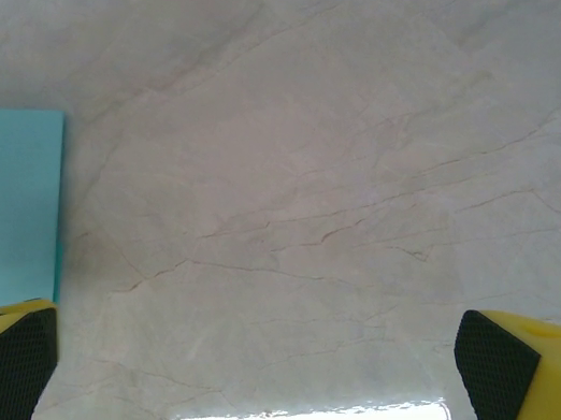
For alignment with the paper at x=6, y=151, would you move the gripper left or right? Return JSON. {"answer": "left"}
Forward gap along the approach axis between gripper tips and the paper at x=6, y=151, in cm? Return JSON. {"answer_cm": 24.0}
